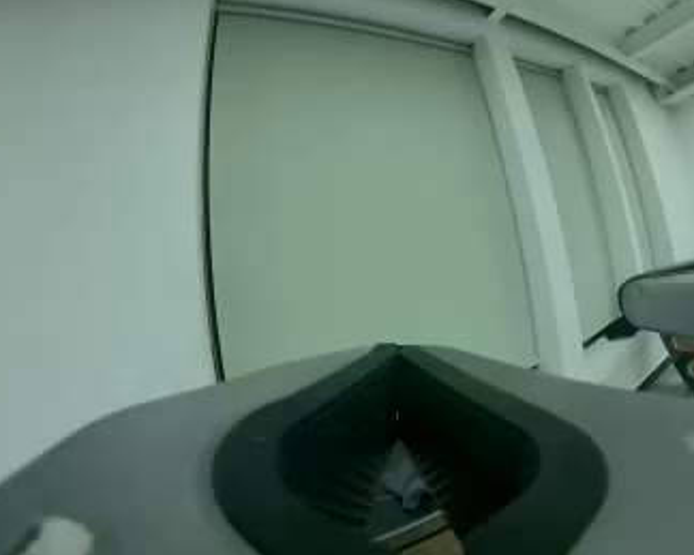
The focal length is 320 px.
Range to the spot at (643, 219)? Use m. 2.074 m
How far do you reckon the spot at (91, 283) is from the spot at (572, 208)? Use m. 2.427 m
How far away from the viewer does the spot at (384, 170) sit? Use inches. 54.5 in
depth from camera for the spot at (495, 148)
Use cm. 157.4 cm
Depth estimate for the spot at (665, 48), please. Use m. 1.571 m
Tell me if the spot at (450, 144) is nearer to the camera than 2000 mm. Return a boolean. True
